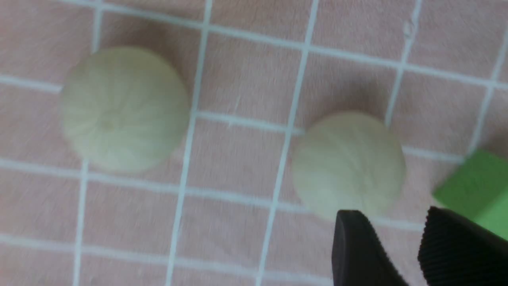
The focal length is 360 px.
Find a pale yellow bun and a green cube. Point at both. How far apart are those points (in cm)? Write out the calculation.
Pale yellow bun: at (124, 96), depth ≈ 16.6 cm
Green cube: at (471, 194), depth ≈ 17.9 cm
Offset across the image ≈ 17.4 cm
Depth offset = 17.9 - 16.6 = 1.3 cm
Straight-line distance = sqrt(offset across the image^2 + depth offset^2) = sqrt(17.4^2 + 1.3^2) = 17.4 cm
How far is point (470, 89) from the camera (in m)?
0.18
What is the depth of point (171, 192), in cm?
17.7
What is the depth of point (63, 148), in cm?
17.2
